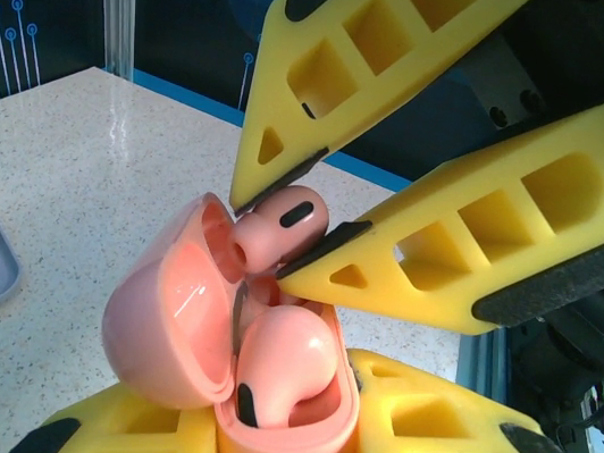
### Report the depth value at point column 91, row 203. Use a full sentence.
The distance between the lens and point column 91, row 203 is 50.5 centimeters.

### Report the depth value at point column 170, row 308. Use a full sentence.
The distance between the lens and point column 170, row 308 is 5.7 centimeters.

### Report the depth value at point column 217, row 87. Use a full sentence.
The distance between the lens and point column 217, row 87 is 78.9 centimeters.

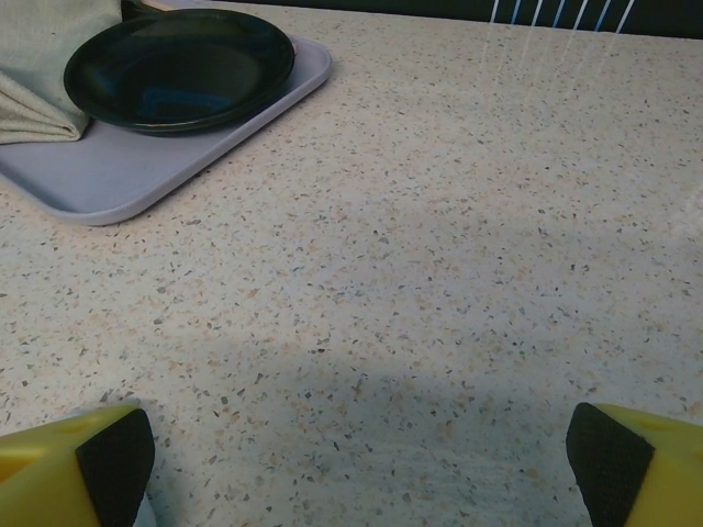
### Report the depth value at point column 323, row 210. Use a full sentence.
The distance between the lens and point column 323, row 210 is 23.5 centimeters.

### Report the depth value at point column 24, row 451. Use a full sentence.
The distance between the lens and point column 24, row 451 is 7.0 centimeters.

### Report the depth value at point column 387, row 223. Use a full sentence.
The distance between the lens and point column 387, row 223 is 22.9 centimeters.

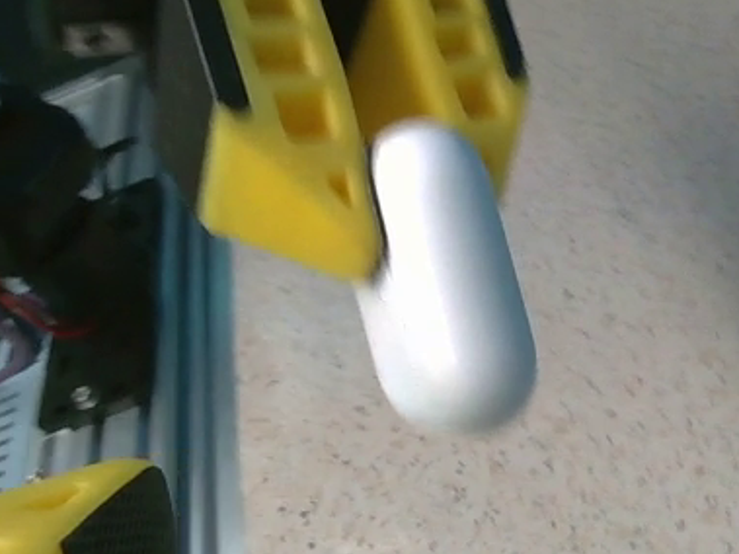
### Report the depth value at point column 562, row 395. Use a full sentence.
The distance between the lens and point column 562, row 395 is 36.7 centimeters.

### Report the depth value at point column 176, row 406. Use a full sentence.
The distance between the lens and point column 176, row 406 is 45.8 centimeters.

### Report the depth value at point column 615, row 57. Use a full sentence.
The distance between the lens and point column 615, row 57 is 50.2 centimeters.

